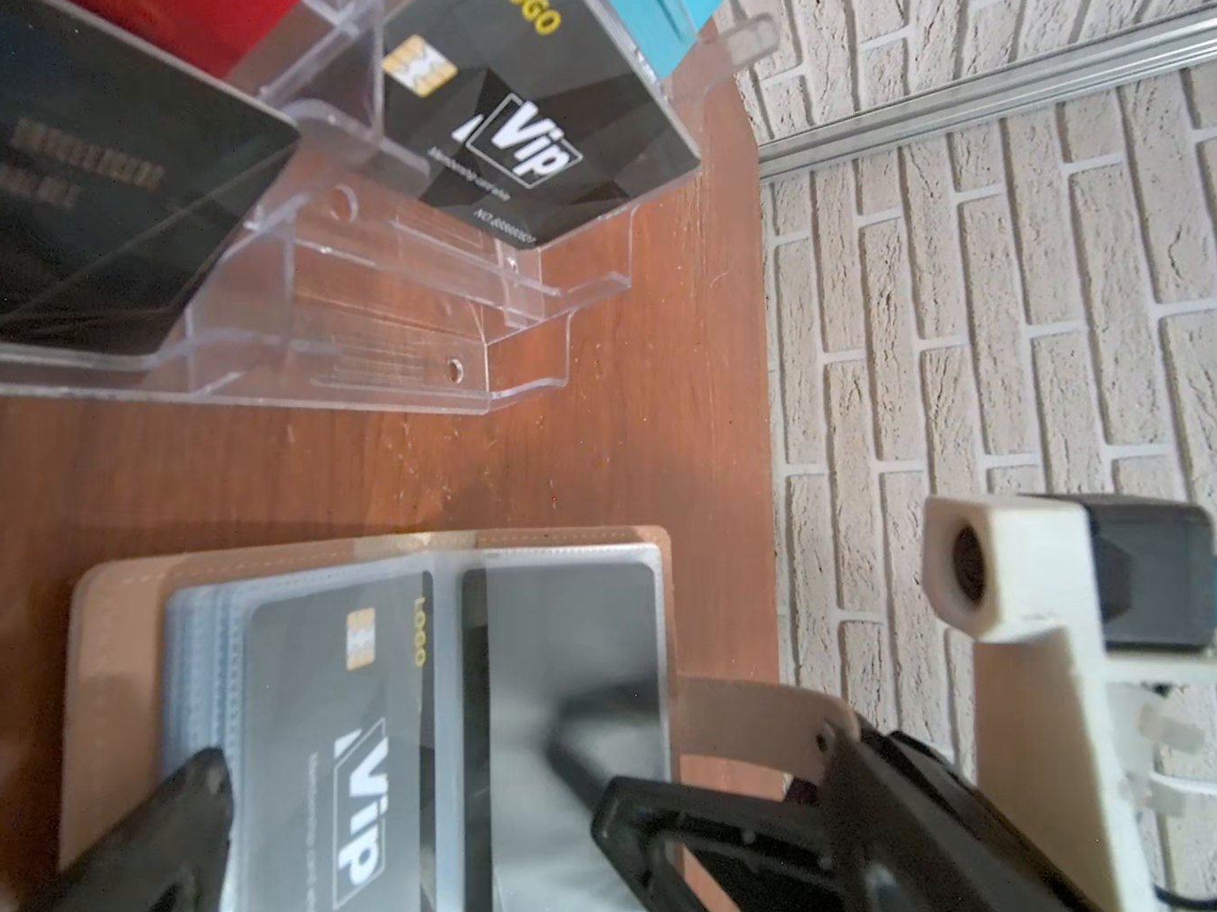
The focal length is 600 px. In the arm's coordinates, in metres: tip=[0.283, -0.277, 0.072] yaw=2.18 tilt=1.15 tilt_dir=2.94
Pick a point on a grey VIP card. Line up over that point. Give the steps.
Grey VIP card: at (335, 805)
Spot straight below the gripper: (324, 735)
Error right in the picture ≈ 0.004 m
Error up in the picture ≈ -0.013 m
Picture right, in the arm's axes = (cos(yaw), sin(yaw)) = (cos(2.18), sin(2.18)) = (-0.572, 0.820)
Picture up, in the arm's axes = (-sin(yaw), cos(yaw)) = (-0.820, -0.572)
Move = error right × picture right + error up × picture up = 0.004 × (-0.572, 0.820) + (-0.013) × (-0.820, -0.572) = (0.008, 0.011) m
Target = tip + move = (0.283, -0.277) + (0.008, 0.011) = (0.291, -0.266) m
Distance to move = √(0.008² + 0.011²) = 0.014 m
Lined up to begin with (within 0.02 m)? 0.014 < 0.02, so yes
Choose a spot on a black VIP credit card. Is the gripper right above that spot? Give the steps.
Black VIP credit card: at (531, 116)
Spot straight below the gripper: (324, 735)
Error right in the picture ≈ 0.001 m
Error up in the picture ≈ 0.111 m
Picture right, in the arm's axes = (cos(yaw), sin(yaw)) = (cos(2.18), sin(2.18)) = (-0.572, 0.820)
Picture up, in the arm's axes = (-sin(yaw), cos(yaw)) = (-0.820, -0.572)
Move = error right × picture right + error up × picture up = 0.001 × (-0.572, 0.820) + 0.111 × (-0.820, -0.572) = (-0.092, -0.063) m
Target = tip + move = (0.283, -0.277) + (-0.092, -0.063) = (0.191, -0.340) m
Distance to move = √((-0.092)² + (-0.063)²) = 0.112 m
Lined up (within 0.02 m)? 0.112 ≥ 0.02, so no
